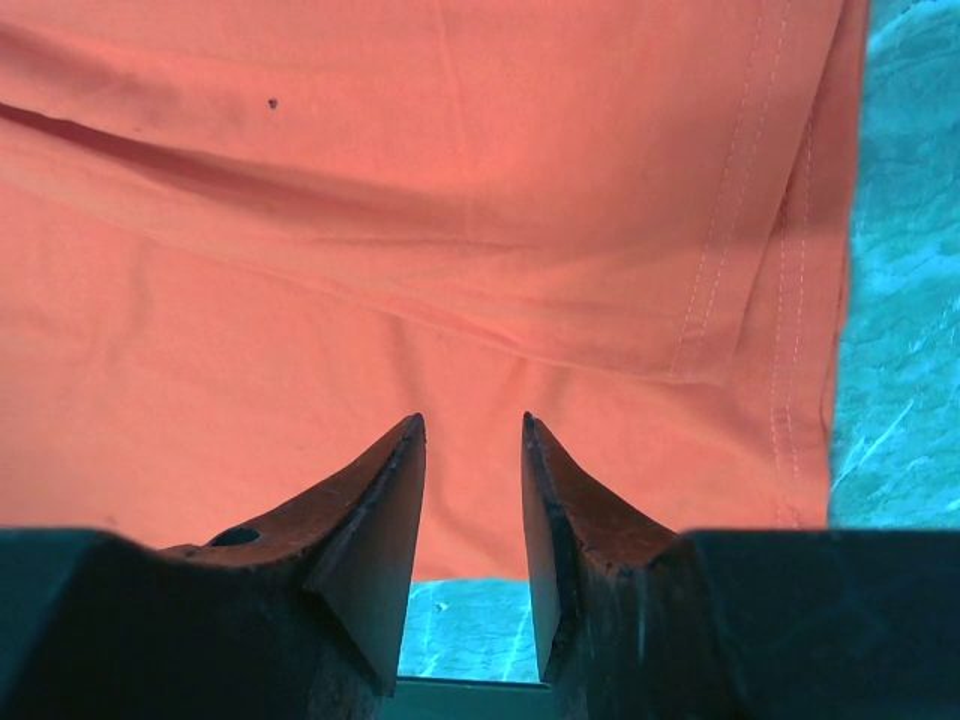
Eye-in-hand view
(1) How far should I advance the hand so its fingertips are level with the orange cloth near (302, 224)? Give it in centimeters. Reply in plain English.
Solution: In the pointing direction, the distance still to close between the jaws and the orange cloth near (302, 224) is 9.3cm.
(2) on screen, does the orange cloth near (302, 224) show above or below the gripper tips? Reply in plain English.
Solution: In the camera image, the orange cloth near (302, 224) is above the gripper tips.
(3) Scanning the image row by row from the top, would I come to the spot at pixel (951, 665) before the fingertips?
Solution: No.
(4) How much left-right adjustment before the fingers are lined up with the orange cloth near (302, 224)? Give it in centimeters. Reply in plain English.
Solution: The left/right displacement of the orange cloth near (302, 224) relative to the tool tip is 6.5cm to the left.
